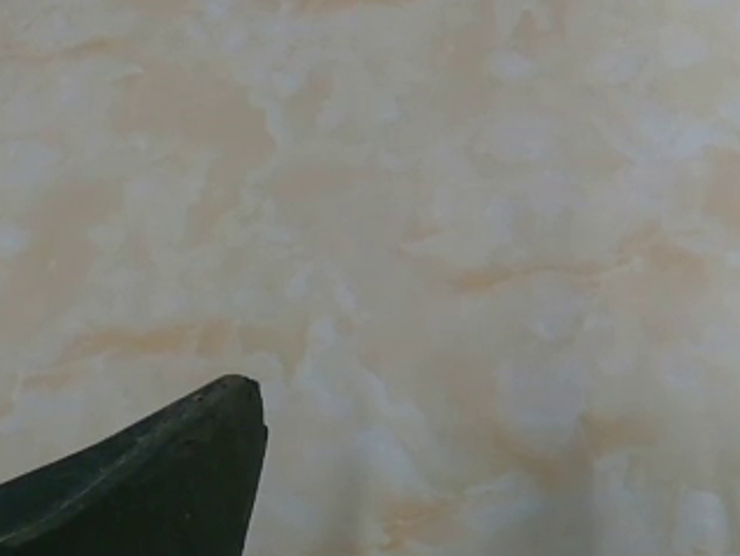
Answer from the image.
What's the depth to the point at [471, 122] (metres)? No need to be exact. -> 0.30 metres
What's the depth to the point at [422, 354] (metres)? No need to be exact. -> 0.26 metres
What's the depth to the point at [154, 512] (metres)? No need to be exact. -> 0.11 metres
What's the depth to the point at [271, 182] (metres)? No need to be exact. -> 0.30 metres
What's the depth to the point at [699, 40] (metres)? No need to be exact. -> 0.29 metres
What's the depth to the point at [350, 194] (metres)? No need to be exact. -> 0.29 metres
